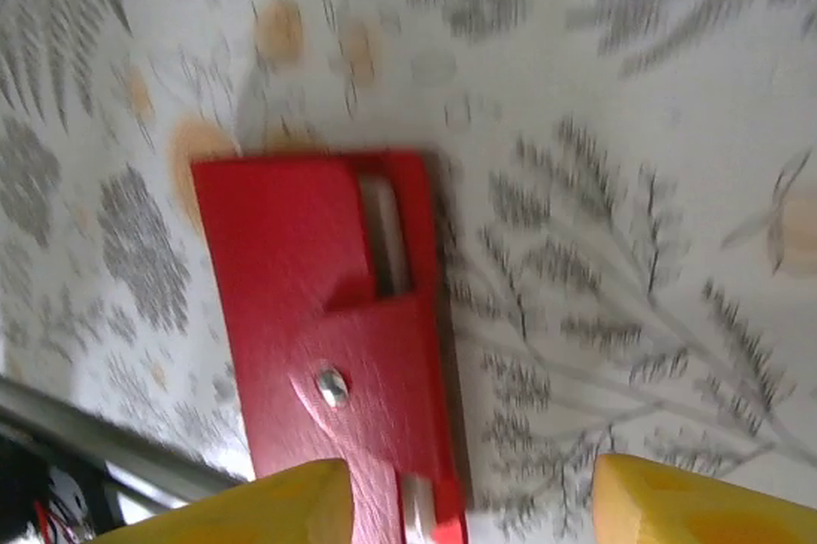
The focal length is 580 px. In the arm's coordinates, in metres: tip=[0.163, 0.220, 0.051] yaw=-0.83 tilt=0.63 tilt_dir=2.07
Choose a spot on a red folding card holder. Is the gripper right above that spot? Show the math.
Red folding card holder: at (310, 327)
Spot straight below the gripper: (581, 381)
Gap right in the image ≈ -0.064 m
Gap up in the image ≈ 0.004 m
Image right, in the arm's axes = (cos(yaw), sin(yaw)) = (cos(-0.83), sin(-0.83)) = (0.675, -0.738)
Image up, in the arm's axes = (-sin(yaw), cos(yaw)) = (0.738, 0.675)
Move = gap right * image right + gap up * image up = -0.064 * (0.675, -0.738) + 0.004 * (0.738, 0.675) = (-0.040, 0.050) m
Target = tip + move = (0.163, 0.220) + (-0.040, 0.050) = (0.123, 0.270) m
Distance to move = sqrt((-0.040)^2 + 0.050^2) = 0.064 m
Lined up (within 0.02 m)? 0.064 >= 0.02, so no
